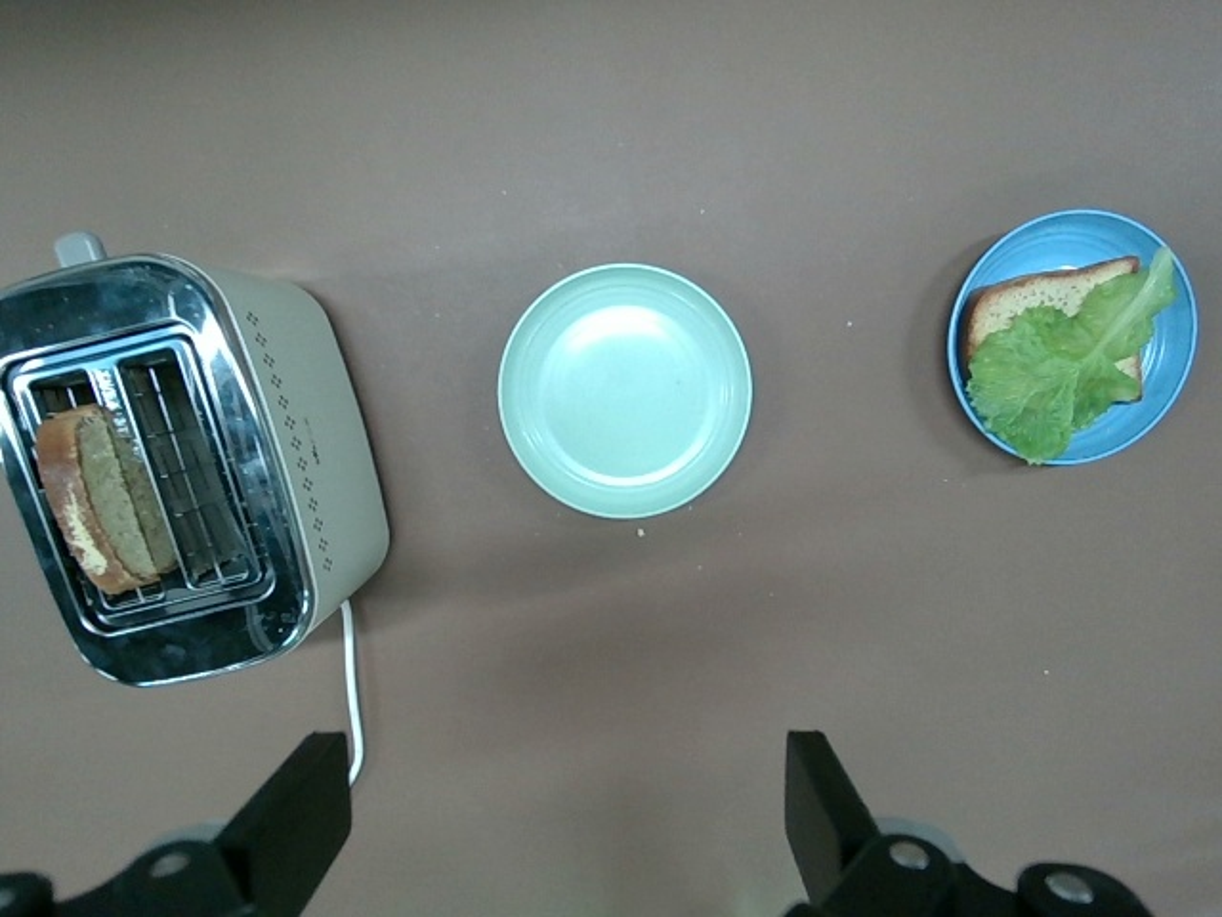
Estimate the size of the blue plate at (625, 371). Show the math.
Actual span: about 19.8 cm
Opposite edges: (625, 264), (625, 516)
Span in pixels = 516 - 264 = 252 px
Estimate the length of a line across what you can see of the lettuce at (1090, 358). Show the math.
Actual span: about 9.1 cm
Opposite edges: (1056, 308), (1120, 401)
Span in pixels = sqrt((1120 - 1056)^2 + (401 - 308)^2) = 113 px
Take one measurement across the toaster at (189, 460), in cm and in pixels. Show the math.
Actual span: about 24.5 cm
Opposite edges: (119, 256), (258, 661)
Span in pixels = sqrt((258 - 119)^2 + (661 - 256)^2) = 428 px
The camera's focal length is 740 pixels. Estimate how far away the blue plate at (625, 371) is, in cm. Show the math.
Distance = focal length * actual span / span in pixels = 740 * 19.8 / 252 = 58.1 cm
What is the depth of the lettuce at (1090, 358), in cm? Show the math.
Distance = focal length * actual span / span in pixels = 740 * 9.1 / 113 = 59.6 cm
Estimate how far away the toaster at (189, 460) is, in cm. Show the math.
Distance = focal length * actual span / span in pixels = 740 * 24.5 / 428 = 42.4 cm
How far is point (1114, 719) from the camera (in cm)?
65.3
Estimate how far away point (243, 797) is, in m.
0.653
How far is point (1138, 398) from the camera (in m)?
0.584
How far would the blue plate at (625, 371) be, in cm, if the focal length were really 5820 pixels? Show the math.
Distance = focal length * actual span / span in pixels = 5820 * 19.8 / 252 = 457.3 cm
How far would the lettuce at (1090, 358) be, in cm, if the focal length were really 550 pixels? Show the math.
Distance = focal length * actual span / span in pixels = 550 * 9.1 / 113 = 44.3 cm
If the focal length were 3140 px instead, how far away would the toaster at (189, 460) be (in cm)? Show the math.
Distance = focal length * actual span / span in pixels = 3140 * 24.5 / 428 = 179.7 cm
